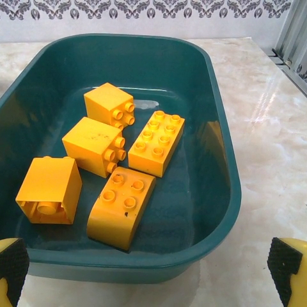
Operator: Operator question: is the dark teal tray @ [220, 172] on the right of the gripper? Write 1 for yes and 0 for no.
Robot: 1
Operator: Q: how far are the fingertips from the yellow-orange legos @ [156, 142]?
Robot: approximately 13.8 centimeters
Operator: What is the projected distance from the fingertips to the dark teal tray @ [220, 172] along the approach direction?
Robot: approximately 6.9 centimeters
